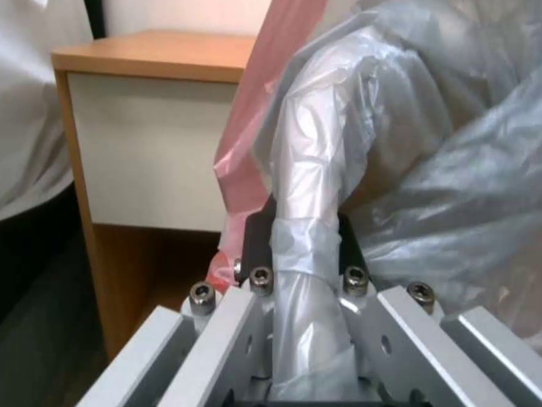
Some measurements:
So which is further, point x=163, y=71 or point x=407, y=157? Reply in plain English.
Farther: point x=163, y=71

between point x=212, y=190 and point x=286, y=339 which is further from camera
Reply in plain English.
Point x=212, y=190 is the more distant one.

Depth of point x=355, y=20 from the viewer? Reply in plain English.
It's roughly 12.7cm from the lens.

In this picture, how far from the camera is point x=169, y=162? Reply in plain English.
Point x=169, y=162 sits about 33.9cm away.

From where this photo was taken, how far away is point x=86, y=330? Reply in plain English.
Estimated at 57.9cm.

